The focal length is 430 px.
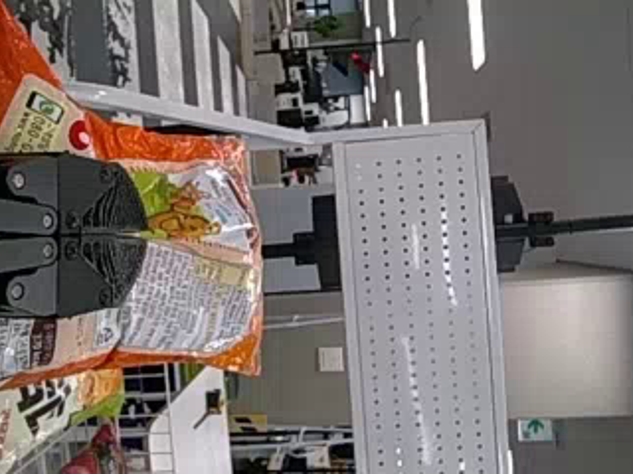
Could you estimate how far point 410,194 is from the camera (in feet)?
1.773

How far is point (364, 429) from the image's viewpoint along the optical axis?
550 mm

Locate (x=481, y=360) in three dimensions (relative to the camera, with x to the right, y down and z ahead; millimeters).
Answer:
(205, 154, 546)

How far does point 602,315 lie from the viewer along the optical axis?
2194 mm

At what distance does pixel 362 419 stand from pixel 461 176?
33.0 cm

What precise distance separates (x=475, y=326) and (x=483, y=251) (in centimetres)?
9.4

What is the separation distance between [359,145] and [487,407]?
0.366 meters

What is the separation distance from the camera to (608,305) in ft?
7.195

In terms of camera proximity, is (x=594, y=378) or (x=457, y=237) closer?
(x=457, y=237)

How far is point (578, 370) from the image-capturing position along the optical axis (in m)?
2.198

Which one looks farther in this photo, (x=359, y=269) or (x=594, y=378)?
(x=594, y=378)

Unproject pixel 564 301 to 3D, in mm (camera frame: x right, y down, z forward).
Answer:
(1229, 320, 2193)

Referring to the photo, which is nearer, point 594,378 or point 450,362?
point 450,362

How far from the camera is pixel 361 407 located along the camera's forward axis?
0.549 metres

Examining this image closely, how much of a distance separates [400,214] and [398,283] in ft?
0.285

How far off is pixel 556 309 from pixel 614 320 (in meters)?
0.281

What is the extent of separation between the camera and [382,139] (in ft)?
1.755

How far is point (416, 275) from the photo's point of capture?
544mm

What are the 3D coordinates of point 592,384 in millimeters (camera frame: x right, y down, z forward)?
(1366, 733, 2197)

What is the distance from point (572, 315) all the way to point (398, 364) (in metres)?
2.031

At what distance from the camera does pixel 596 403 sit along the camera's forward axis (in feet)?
7.214
